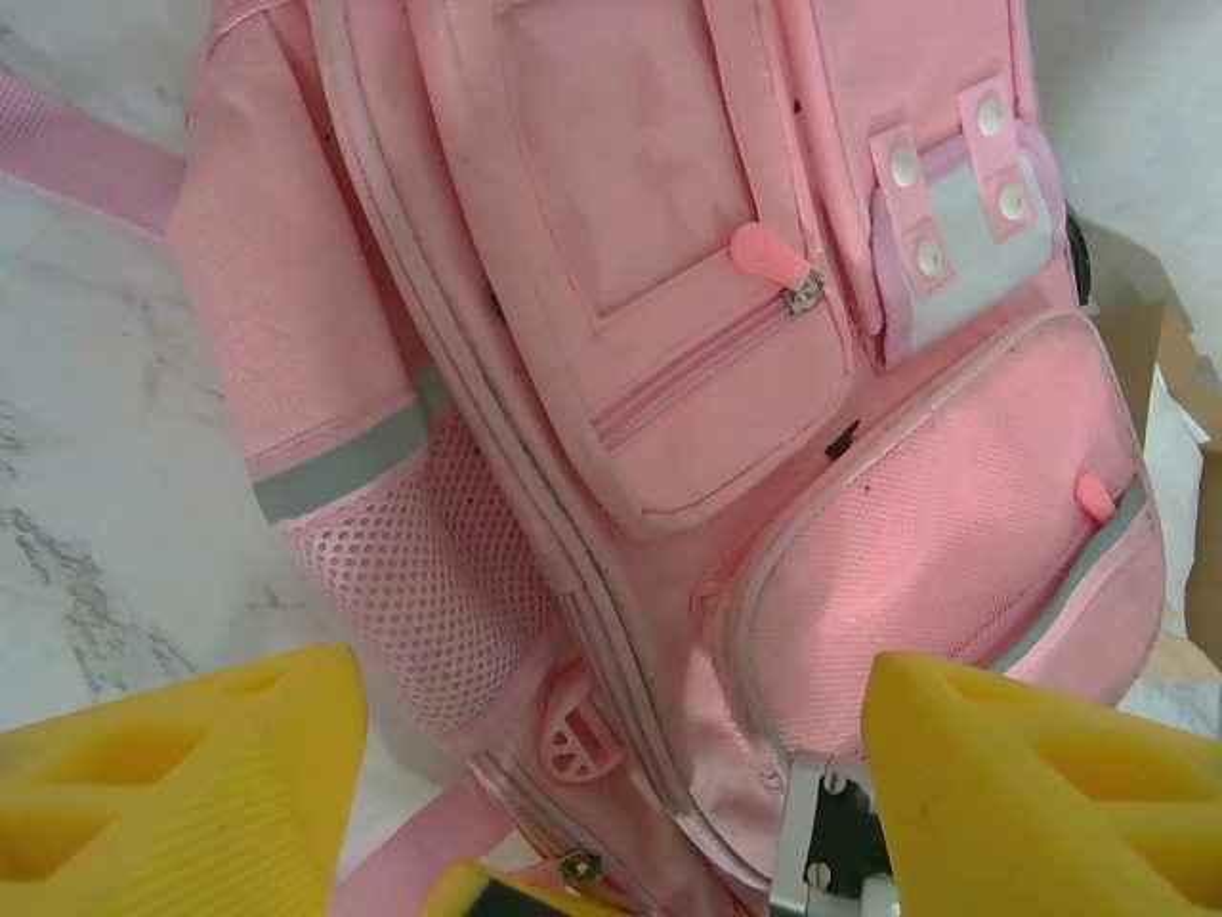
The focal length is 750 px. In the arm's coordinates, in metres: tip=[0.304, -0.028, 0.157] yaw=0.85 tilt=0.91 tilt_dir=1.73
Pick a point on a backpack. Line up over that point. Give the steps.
Backpack: at (669, 383)
Going straight down, the gripper lands at: (340, 627)
Error right in the picture ≈ 0.079 m
Error up in the picture ≈ 0.065 m
Picture right, in the arm's axes = (cos(yaw), sin(yaw)) = (cos(0.85), sin(0.85)) = (0.660, 0.751)
Picture up, in the arm's axes = (-sin(yaw), cos(yaw)) = (-0.751, 0.660)
Move = error right × picture right + error up × picture up = 0.079 × (0.660, 0.751) + 0.065 × (-0.751, 0.660) = (0.003, 0.102) m
Goal = tip + move = (0.304, -0.028) + (0.003, 0.102) = (0.307, 0.074) m
Distance to move = √(0.003² + 0.102²) = 0.102 m
Lined up before moving (within 0.02 m)? 0.102 ≥ 0.02, so no
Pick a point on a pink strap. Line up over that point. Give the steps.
Pink strap: at (77, 153)
Going straight down, the gripper lands at: (340, 627)
Error right in the picture ≈ -0.058 m
Error up in the picture ≈ 0.116 m
Picture right, in the arm's axes = (cos(yaw), sin(yaw)) = (cos(0.85), sin(0.85)) = (0.660, 0.751)
Picture up, in the arm's axes = (-sin(yaw), cos(yaw)) = (-0.751, 0.660)
Move = error right × picture right + error up × picture up = -0.058 × (0.660, 0.751) + 0.116 × (-0.751, 0.660) = (-0.125, 0.033) m
Goal = tip + move = (0.304, -0.028) + (-0.125, 0.033) = (0.179, 0.005) m
Distance to move = √((-0.125)² + 0.033²) = 0.129 m
Lined up before moving (within 0.02 m)? 0.129 ≥ 0.02, so no
